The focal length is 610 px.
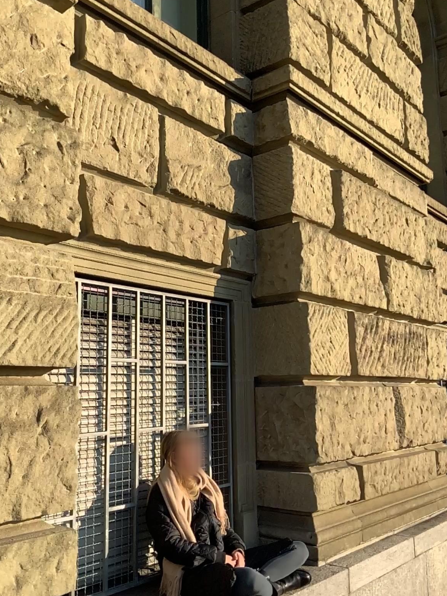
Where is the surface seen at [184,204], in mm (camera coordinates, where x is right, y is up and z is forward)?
(-218, 532, 3467)

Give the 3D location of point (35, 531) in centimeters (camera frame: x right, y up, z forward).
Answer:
(-62, -77, 202)

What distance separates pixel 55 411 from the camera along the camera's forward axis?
2147mm

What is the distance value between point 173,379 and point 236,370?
46 cm

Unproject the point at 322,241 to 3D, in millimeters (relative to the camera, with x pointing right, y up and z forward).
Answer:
(634, 360, 3893)

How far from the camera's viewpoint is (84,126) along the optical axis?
2.87m

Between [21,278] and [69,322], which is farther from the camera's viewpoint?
[69,322]

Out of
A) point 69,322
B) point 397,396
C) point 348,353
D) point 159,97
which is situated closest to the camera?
point 69,322

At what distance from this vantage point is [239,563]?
273cm

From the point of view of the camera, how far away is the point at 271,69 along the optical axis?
4020mm

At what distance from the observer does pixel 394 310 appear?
15.0 feet

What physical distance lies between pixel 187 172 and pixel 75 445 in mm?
1847

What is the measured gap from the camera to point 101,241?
295cm

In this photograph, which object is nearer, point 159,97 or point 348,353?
point 159,97

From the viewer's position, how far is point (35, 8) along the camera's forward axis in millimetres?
2371

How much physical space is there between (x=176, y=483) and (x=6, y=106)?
1884 millimetres

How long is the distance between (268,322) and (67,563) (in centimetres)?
208

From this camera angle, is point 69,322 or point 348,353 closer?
point 69,322

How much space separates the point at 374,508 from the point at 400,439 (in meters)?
0.63

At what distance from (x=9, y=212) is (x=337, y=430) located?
242cm

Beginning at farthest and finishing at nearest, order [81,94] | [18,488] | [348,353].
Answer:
1. [348,353]
2. [81,94]
3. [18,488]

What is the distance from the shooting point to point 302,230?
3.75 meters

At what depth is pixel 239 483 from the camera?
375cm
